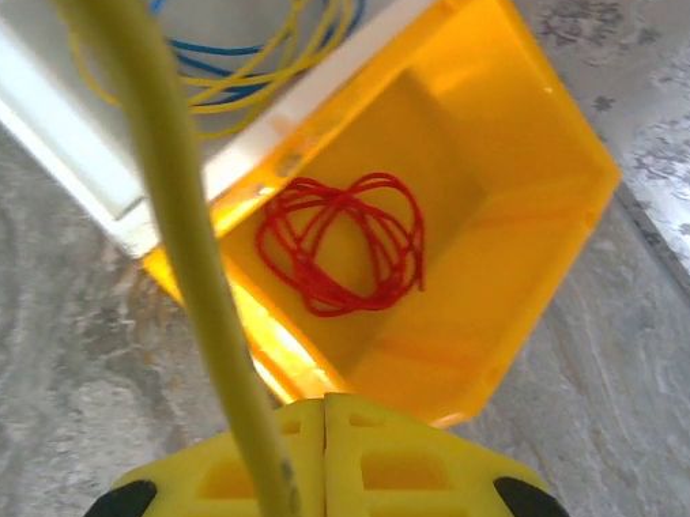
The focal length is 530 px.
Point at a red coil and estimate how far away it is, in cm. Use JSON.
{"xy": [395, 246], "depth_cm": 26.3}
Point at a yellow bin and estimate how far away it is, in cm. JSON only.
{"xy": [462, 110], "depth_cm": 27.8}
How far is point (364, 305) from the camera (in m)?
0.247
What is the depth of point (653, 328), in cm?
37.0
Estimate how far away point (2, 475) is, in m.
0.194
